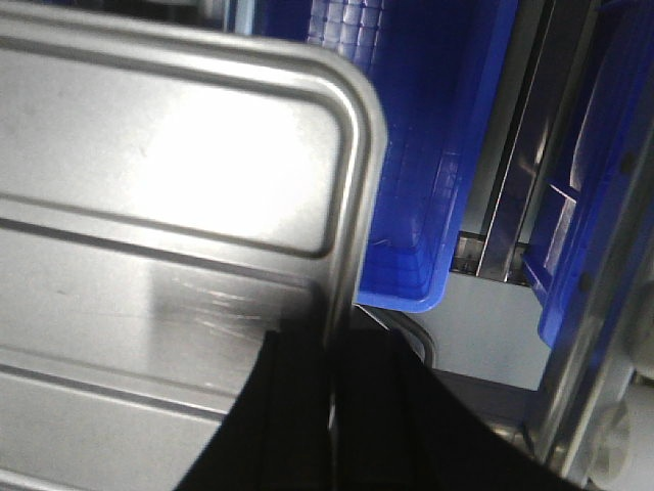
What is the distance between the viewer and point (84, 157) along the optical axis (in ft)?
0.380

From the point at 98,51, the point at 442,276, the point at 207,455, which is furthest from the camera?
the point at 442,276

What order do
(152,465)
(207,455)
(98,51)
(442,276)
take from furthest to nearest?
(442,276) → (152,465) → (98,51) → (207,455)

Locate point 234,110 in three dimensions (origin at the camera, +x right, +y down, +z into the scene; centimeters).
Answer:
(-2.0, -2.5, 10.8)

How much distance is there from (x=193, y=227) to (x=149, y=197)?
1.2 cm

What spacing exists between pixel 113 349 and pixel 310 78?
0.091 meters

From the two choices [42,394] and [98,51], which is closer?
[98,51]

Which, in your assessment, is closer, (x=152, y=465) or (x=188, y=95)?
(x=188, y=95)

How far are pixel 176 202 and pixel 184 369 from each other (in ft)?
0.163

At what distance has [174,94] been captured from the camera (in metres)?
0.108

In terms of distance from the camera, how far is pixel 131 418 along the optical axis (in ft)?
0.473

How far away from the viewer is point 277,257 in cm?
11.8

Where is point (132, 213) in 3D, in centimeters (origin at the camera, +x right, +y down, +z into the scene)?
(-4.6, -0.3, 11.9)

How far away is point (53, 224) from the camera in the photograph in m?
0.132

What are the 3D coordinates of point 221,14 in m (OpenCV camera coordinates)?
(-0.031, -0.061, 0.146)

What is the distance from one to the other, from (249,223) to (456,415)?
0.197ft

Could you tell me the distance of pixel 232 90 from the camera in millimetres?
107

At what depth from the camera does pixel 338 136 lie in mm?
107

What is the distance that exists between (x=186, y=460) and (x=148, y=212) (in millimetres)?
73

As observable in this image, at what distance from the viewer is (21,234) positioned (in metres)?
0.134

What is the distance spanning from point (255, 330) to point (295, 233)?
0.096ft

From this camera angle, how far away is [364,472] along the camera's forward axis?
0.074 metres

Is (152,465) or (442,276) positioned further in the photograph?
(442,276)
